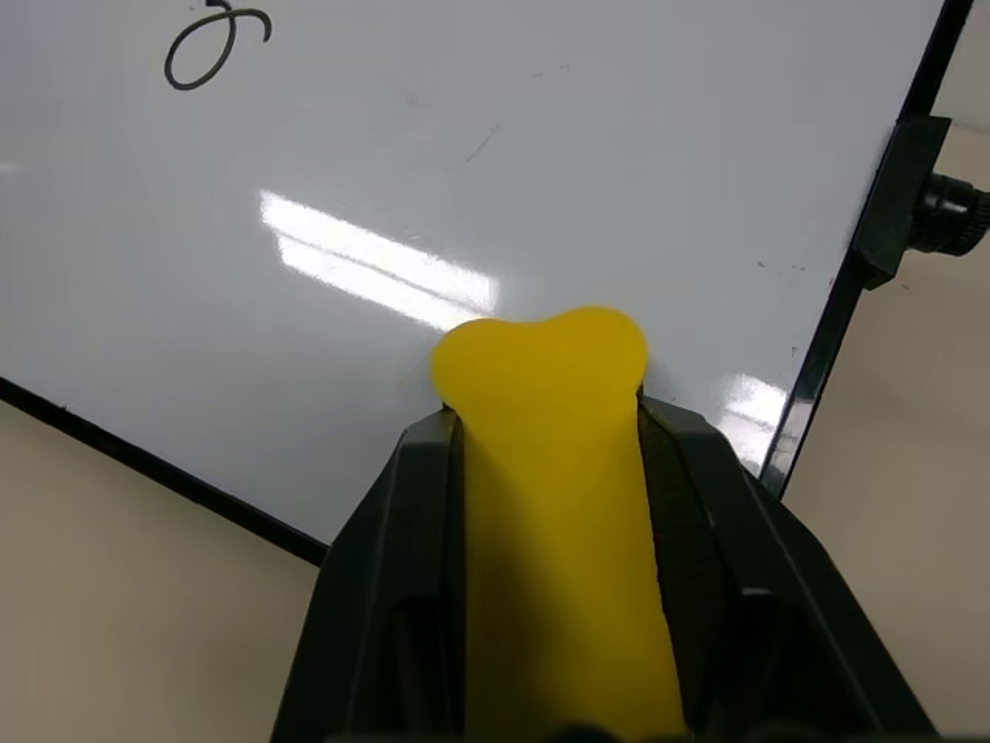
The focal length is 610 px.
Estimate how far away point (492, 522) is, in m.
0.092
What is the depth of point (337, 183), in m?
0.123
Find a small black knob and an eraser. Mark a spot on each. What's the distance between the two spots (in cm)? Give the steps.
Small black knob: at (947, 200), depth ≈ 10.4 cm
Eraser: at (554, 466), depth ≈ 9.4 cm
Gap in the image plane ≈ 8.2 cm
Depth gap = 10.4 - 9.4 = 1.0 cm
Distance = √(gap in the image plane² + depth gap²) = √(8.2² + 1.0²) = 8.3 cm
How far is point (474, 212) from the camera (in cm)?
11.8
